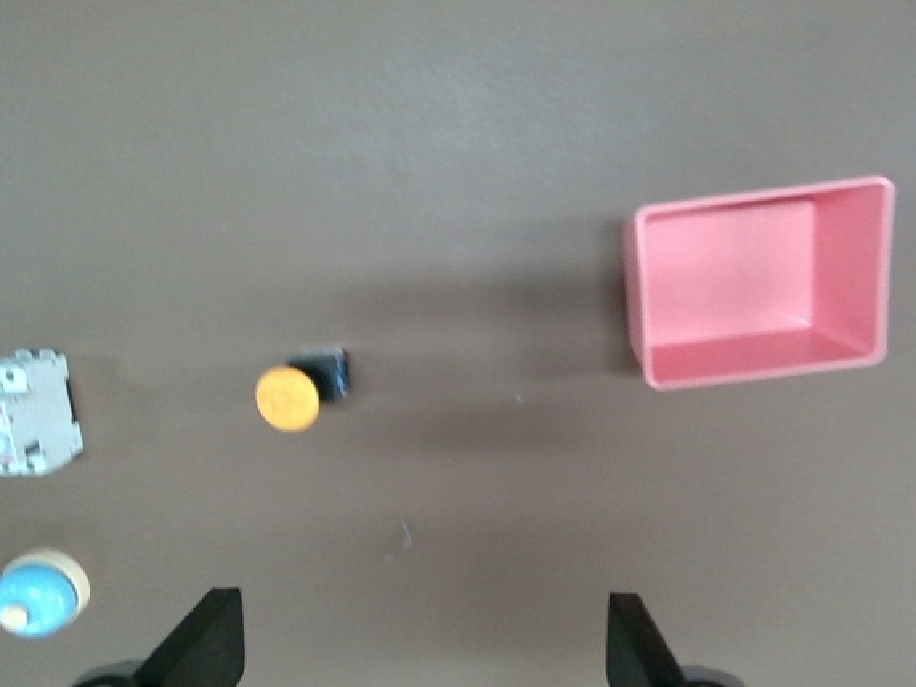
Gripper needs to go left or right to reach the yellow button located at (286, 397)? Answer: left
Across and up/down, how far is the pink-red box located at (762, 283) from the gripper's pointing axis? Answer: right by 21.5 cm and up by 9.7 cm
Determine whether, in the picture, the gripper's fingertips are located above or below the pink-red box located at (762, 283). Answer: below
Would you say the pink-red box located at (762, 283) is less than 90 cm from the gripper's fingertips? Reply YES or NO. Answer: YES
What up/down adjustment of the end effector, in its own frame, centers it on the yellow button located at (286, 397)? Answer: up by 2.6 cm
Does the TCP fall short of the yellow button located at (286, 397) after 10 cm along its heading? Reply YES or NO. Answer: YES
